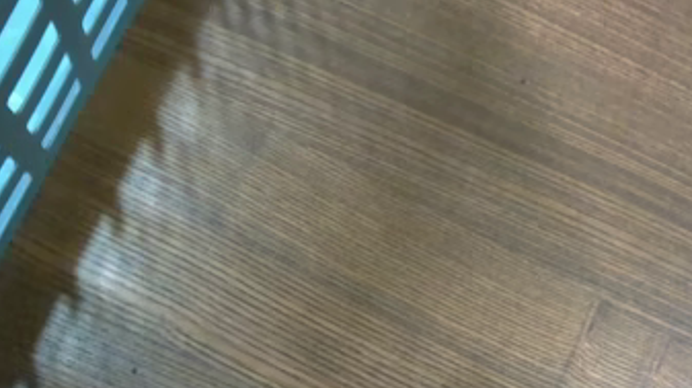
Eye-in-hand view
Q1. Where along the depth axis is point (259, 280), counting from the camera?
A) 45.3 centimeters
B) 27.9 centimeters
A1. B)

Q2. i need the depth for point (424, 214)
A) 12.3 centimeters
B) 29.4 centimeters
C) 8.0 centimeters
D) 19.0 centimeters
A2. B)

Q3. How far is point (463, 5) from me, looking through this camera?
A) 31.8 centimeters
B) 14.5 centimeters
A3. A)

